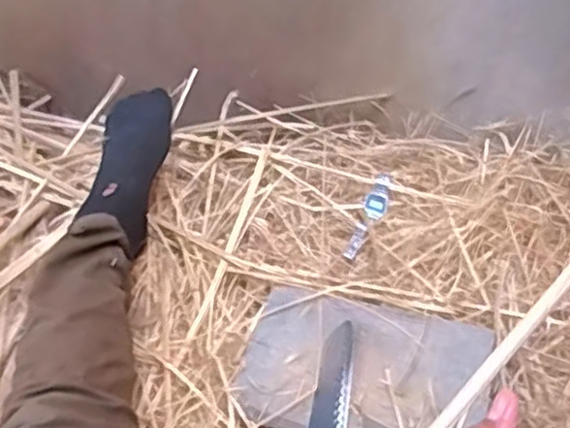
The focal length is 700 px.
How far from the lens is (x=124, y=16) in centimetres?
111.5

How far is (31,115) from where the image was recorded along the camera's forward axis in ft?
4.018

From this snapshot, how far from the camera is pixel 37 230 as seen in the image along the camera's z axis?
98.6 centimetres

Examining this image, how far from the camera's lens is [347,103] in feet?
3.604

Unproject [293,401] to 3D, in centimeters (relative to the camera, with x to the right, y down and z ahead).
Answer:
(0.9, 20.3, 76.1)

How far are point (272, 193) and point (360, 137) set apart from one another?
18.7cm

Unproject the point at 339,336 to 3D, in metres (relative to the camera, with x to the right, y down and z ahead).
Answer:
(0.063, 0.140, 0.801)

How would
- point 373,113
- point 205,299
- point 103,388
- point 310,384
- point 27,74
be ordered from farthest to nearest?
point 27,74, point 373,113, point 205,299, point 310,384, point 103,388

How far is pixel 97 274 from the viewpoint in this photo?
0.822 meters

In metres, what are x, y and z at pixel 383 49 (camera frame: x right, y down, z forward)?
(0.144, -0.240, 1.033)

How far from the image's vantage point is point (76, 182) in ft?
3.464

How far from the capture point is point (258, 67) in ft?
3.574

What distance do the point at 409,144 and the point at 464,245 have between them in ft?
0.678

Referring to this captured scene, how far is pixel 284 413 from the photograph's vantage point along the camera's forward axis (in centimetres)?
75.3

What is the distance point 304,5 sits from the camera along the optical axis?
101.1 cm

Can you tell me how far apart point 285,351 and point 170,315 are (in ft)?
0.636

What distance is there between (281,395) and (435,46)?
54.2 cm

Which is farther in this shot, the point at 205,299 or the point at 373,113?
the point at 373,113

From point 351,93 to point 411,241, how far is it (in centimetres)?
28.0

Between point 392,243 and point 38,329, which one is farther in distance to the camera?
point 392,243

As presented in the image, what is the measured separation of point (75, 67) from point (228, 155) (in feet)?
1.161

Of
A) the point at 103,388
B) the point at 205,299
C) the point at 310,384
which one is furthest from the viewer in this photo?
the point at 205,299

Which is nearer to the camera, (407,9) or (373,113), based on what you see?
(407,9)
